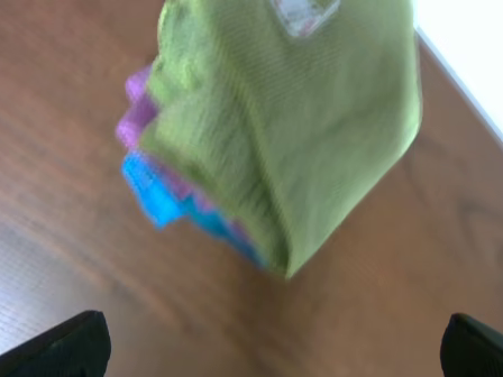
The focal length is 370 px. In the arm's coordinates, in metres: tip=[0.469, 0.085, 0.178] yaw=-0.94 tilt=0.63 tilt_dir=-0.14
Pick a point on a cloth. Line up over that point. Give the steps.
Cloth: at (283, 89)
Spot straight below the gripper: (151, 243)
Offset right in the image ≈ 0.035 m
Offset up in the image ≈ 0.083 m
Image right, in the arm's axes = (cos(yaw), sin(yaw)) = (cos(-0.94), sin(-0.94)) = (0.590, -0.808)
Image up, in the arm's axes = (-sin(yaw), cos(yaw)) = (0.808, 0.590)
Move = offset right × image right + offset up × image up = 0.035 × (0.590, -0.808) + 0.083 × (0.808, 0.590) = (0.088, 0.021) m
New position = tip + move = (0.469, 0.085) + (0.088, 0.021) = (0.557, 0.106) m
Distance to move = √(0.088² + 0.021²) = 0.090 m
Lined up before moving (within 0.02 m)? 0.090 ≥ 0.02, so no
